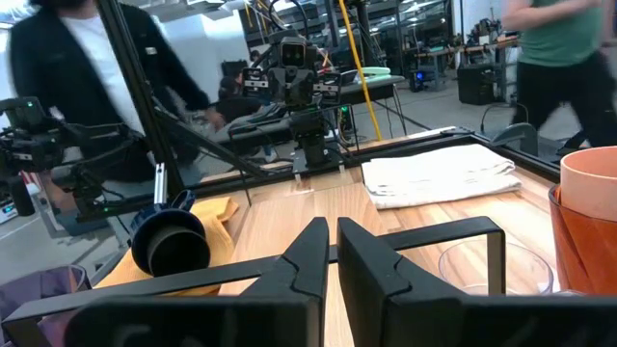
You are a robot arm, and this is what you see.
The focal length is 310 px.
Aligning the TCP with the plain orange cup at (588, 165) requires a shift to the right.
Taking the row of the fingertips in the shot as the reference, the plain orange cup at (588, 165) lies above it.
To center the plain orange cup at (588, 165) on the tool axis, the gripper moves 21.0 cm to the right and 2.1 cm down.
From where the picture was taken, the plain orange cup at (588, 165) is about 24.1 cm away.
